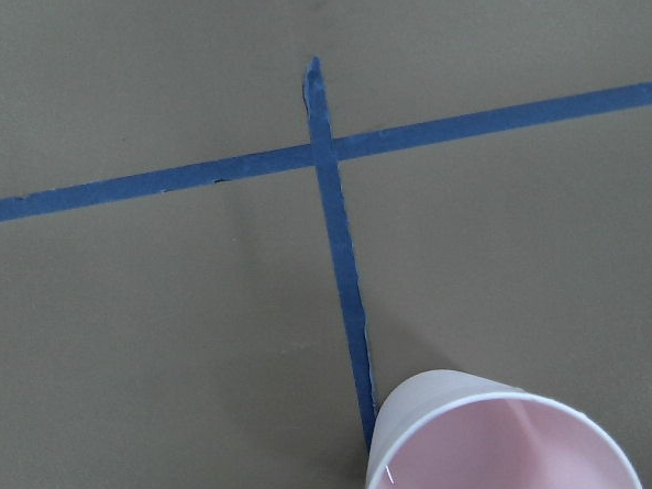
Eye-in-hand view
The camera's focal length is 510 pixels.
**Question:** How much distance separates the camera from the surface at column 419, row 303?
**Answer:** 8.7 inches

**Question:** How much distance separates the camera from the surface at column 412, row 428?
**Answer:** 6.4 inches

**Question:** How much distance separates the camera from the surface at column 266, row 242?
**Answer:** 8.8 inches

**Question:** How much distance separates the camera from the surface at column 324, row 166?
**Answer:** 8.8 inches

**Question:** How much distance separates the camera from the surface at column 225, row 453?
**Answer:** 8.6 inches

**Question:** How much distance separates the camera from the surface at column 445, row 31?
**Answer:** 8.9 inches

